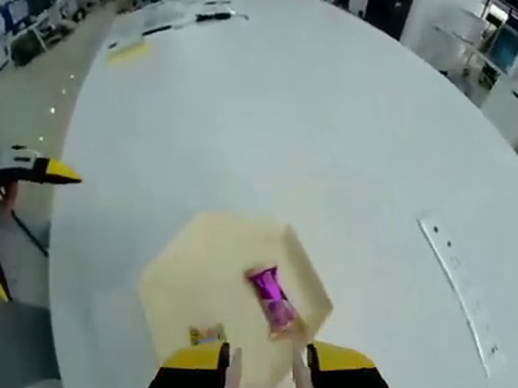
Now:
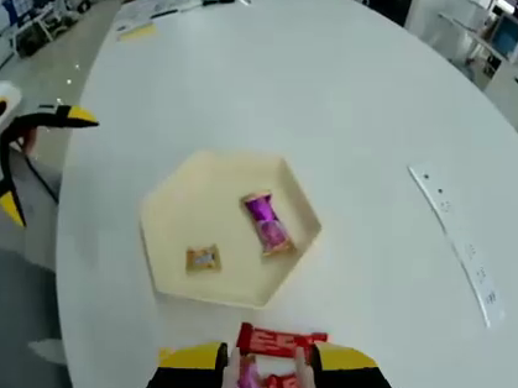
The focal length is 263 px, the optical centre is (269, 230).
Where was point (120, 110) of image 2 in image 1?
[109, 151]
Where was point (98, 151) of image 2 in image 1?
[87, 201]
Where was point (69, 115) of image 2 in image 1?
[48, 170]
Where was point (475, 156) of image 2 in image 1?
[482, 196]
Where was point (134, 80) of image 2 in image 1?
[123, 114]
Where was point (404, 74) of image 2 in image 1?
[411, 105]
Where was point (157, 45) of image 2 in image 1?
[149, 69]
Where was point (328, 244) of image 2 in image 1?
[336, 317]
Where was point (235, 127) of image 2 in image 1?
[235, 180]
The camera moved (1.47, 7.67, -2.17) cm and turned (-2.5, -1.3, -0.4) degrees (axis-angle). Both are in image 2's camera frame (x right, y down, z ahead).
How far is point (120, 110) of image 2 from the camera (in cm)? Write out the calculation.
In image 1: (109, 151)
Lens distortion: too large to triangulate
Estimated depth ≈ 43.7 cm
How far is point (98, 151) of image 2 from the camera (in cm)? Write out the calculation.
In image 1: (87, 201)
Lens distortion: too large to triangulate
Estimated depth ≈ 38.7 cm
